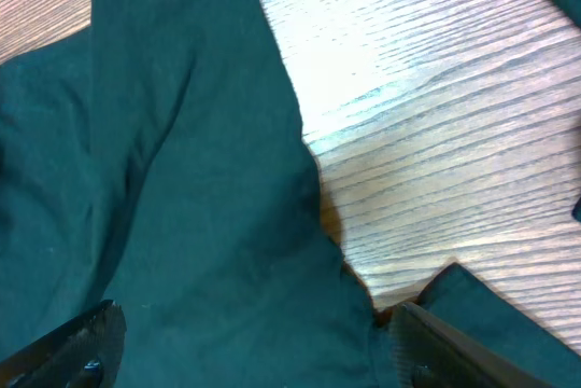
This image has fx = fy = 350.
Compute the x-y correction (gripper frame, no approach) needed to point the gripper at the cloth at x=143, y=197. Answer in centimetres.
10 centimeters to the left, then 5 centimeters down
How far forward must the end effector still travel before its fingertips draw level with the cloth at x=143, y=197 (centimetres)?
19 centimeters
